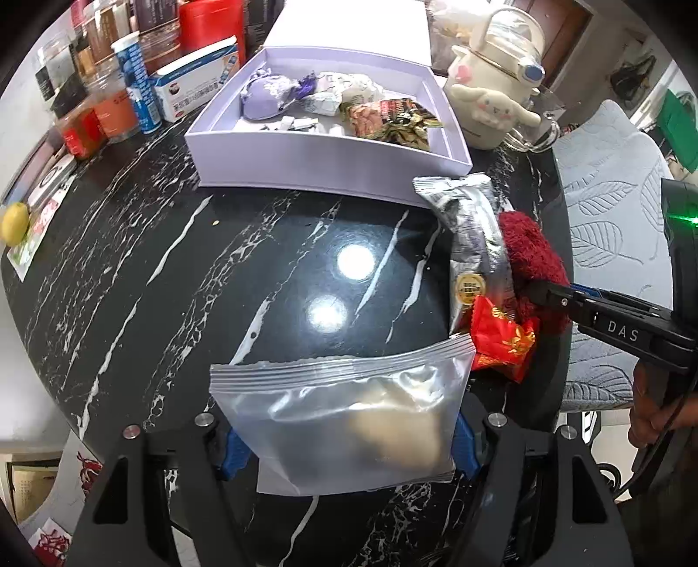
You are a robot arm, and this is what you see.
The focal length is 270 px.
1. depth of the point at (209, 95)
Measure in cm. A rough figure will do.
Somewhere near 24 cm.
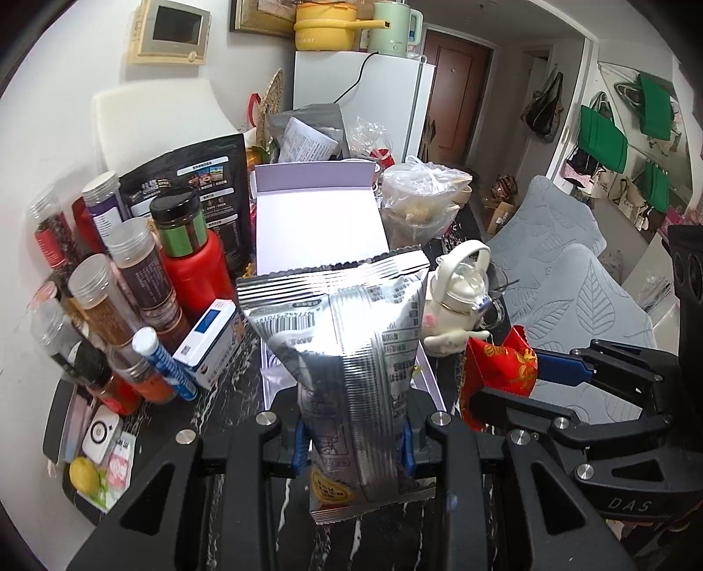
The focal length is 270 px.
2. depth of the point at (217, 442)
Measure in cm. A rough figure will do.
Somewhere near 7 cm.
